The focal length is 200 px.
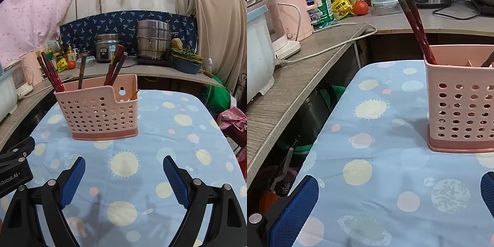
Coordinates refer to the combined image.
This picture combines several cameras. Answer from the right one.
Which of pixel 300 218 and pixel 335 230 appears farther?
pixel 335 230

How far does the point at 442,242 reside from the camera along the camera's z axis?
193 mm

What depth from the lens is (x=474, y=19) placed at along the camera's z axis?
62.5cm

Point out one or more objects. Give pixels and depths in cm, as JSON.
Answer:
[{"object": "pink caddy", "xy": [485, 107], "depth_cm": 21.5}]

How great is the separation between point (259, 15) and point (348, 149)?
1.018ft

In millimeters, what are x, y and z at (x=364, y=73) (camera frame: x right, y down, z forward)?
(-18, -131, 512)

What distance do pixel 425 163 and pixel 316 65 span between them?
331mm

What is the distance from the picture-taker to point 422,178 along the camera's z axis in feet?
0.86

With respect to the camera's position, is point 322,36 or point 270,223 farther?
point 322,36

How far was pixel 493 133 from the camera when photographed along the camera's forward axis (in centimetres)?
24.0

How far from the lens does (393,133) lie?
33.4 centimetres

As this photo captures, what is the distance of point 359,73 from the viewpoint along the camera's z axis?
51.5cm

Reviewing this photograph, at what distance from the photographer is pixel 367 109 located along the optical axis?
1.294 feet

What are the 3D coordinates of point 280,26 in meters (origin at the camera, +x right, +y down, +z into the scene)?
(-0.307, -0.309, 0.548)

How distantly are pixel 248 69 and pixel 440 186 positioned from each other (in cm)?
38.3

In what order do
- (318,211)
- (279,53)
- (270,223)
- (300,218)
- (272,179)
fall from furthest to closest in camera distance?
1. (272,179)
2. (279,53)
3. (318,211)
4. (300,218)
5. (270,223)

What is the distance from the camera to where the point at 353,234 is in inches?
8.87

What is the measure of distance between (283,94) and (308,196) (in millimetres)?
326
